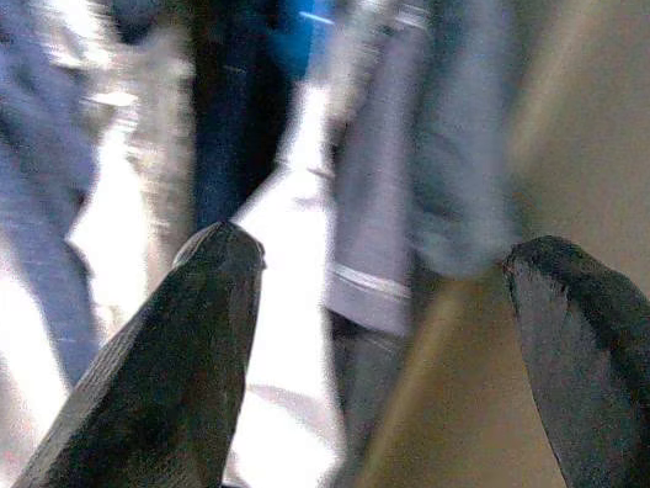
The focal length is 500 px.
**Tell me the distance between the camera and pixel <371, 133>. Round it.**
About 8 inches.

**Report the depth value at pixel <362, 26>. Round it.**
Roughly 8 inches from the viewpoint.

**What is the distance between pixel <637, 454> and pixel <477, 153>, measured point to point? Round it.**
Close to 7 inches.

**How far does pixel <326, 266> lie from the point of view of this shot? Round it.**
Depth: 8 inches.

**Depth to pixel <477, 153>, please. Round it.**
It's about 8 inches away.

**Let me know the depth of pixel <511, 96>. Round it.**
9 inches from the camera.

**Which has the larger distance to the camera, pixel <637, 454> or pixel <525, 117>?**
Pixel <525, 117> is more distant.

